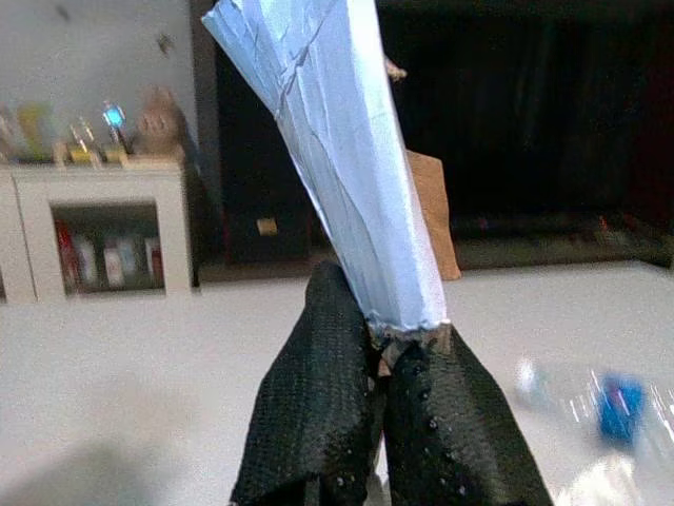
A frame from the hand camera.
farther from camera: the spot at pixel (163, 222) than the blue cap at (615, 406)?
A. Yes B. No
A
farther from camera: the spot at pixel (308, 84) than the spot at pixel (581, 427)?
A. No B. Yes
A
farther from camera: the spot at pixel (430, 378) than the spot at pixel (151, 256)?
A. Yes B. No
B
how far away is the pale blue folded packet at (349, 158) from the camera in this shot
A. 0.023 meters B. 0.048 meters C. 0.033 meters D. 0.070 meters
D
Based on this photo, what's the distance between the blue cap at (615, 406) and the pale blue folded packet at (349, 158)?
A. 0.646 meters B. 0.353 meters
B
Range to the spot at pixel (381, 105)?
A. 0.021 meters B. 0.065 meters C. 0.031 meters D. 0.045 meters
B
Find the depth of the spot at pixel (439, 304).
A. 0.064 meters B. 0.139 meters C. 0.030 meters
A
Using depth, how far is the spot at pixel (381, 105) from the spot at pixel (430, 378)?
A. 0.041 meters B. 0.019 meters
A
